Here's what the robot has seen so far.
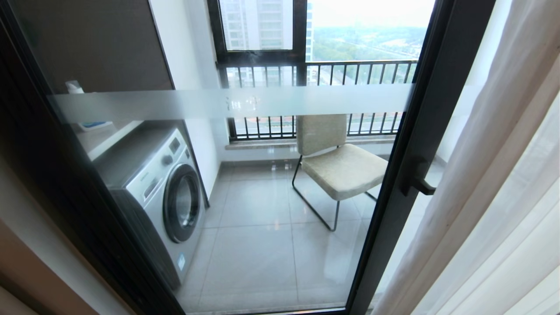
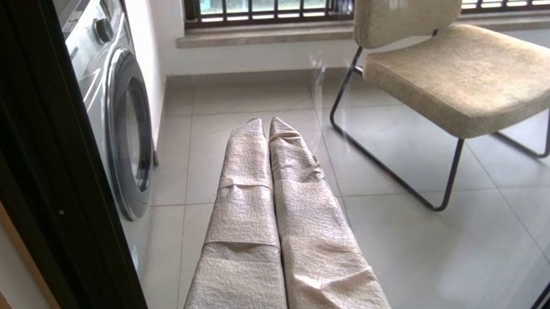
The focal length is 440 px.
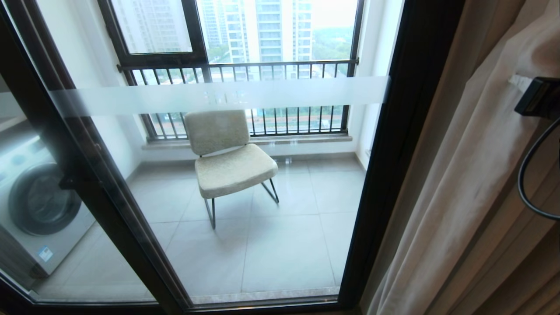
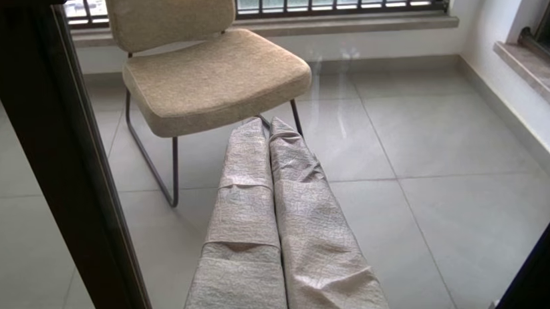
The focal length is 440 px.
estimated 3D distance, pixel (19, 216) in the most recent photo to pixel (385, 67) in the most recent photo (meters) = 1.85
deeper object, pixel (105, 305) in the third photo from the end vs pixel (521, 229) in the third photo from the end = pixel (521, 229) in the third photo from the end
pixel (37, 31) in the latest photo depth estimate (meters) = 0.50
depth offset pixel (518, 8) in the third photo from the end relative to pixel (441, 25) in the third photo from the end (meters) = 0.39
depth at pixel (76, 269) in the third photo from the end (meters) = 0.72
